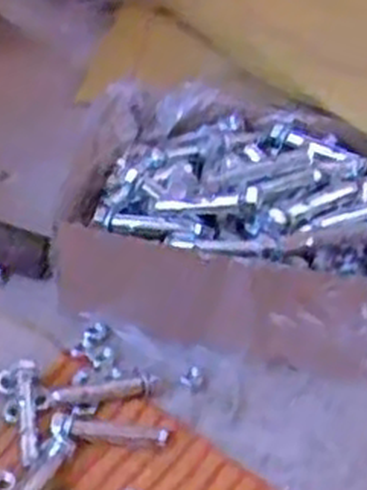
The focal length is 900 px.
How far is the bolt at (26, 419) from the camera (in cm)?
45.1
